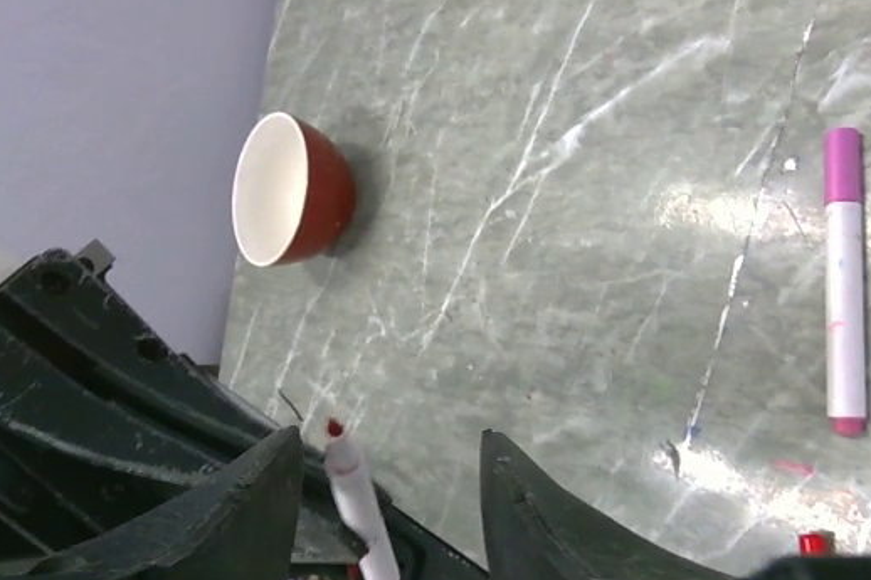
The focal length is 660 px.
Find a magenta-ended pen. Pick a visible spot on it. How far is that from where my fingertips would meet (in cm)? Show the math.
Where the fingertips would meet: at (387, 448), depth ~ 14.9 cm
Magenta-ended pen: at (844, 278), depth ~ 26.1 cm
Ahead = object depth - fingertip depth = 26.1 - 14.9 = 11.2 cm
Right of the fingertips ~ 17.8 cm
Down from the fingertips ~ -5.4 cm
Straight-line distance = sqrt(ahead**2 + right**2 + down**2) = sqrt(11.2**2 + 17.8**2 + (-5.4)**2) = 21.7 cm
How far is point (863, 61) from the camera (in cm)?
26.5
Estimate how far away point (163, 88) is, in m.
0.625
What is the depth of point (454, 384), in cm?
43.7
